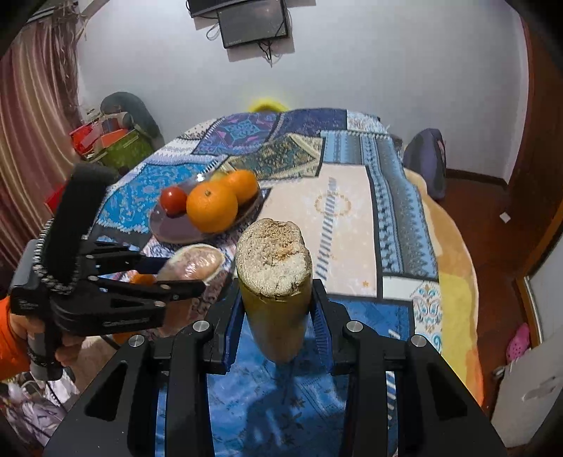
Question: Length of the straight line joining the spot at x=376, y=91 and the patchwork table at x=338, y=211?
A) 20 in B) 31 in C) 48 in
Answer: C

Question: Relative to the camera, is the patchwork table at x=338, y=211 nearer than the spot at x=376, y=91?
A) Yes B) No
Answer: A

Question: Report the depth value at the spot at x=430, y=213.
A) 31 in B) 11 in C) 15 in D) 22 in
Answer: B

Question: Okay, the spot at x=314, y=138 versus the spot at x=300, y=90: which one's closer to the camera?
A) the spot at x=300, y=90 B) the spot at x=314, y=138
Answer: B

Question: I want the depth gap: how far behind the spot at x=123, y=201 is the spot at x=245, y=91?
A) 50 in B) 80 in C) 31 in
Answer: C

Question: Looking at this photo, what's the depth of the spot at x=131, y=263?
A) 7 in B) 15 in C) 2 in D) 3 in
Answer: A

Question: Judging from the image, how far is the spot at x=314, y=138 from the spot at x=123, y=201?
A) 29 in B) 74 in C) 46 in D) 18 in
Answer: D

